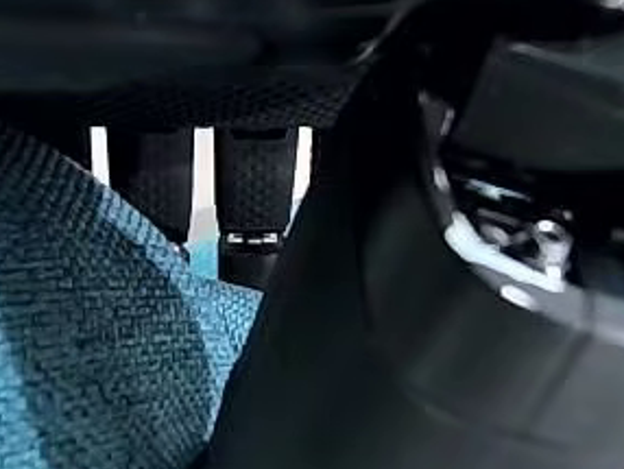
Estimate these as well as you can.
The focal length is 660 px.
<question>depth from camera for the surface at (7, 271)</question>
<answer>approximately 2.9in</answer>
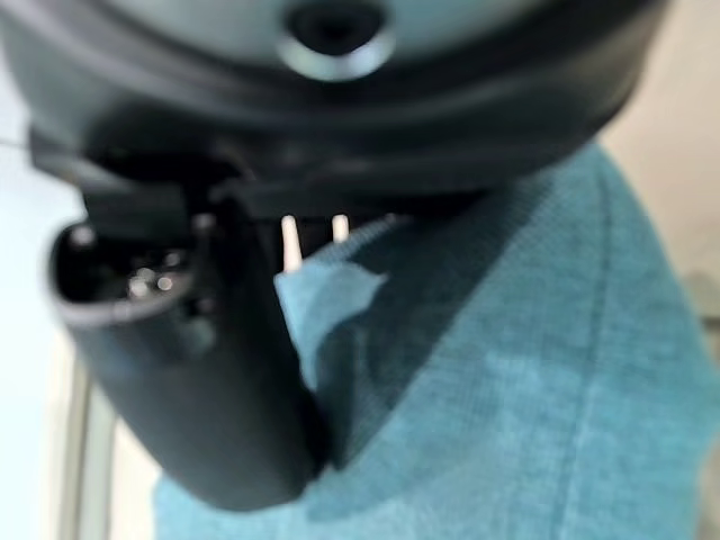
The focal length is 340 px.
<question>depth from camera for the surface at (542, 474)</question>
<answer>approximately 3.3in</answer>
